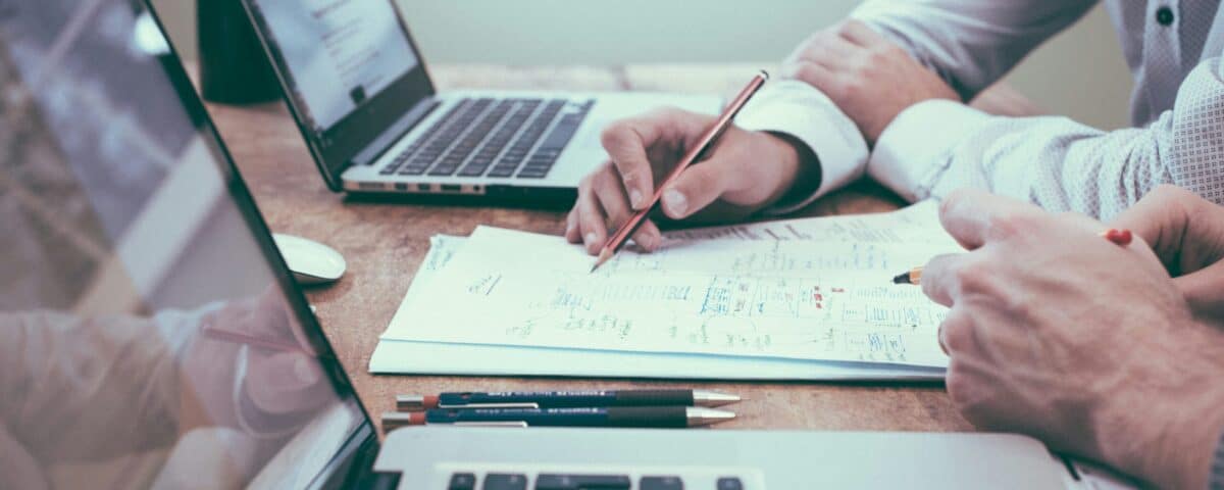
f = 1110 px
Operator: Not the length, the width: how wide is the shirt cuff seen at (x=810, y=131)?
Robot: Best guess: 3.1 inches.
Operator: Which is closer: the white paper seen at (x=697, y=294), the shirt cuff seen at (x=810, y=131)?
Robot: That's the white paper.
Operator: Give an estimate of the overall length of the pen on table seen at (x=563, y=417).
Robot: About 5.5 inches, I think.
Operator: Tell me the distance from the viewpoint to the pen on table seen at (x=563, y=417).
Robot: 17.2 inches or so.
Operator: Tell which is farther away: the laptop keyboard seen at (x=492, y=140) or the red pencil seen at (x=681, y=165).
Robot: The laptop keyboard is further away.
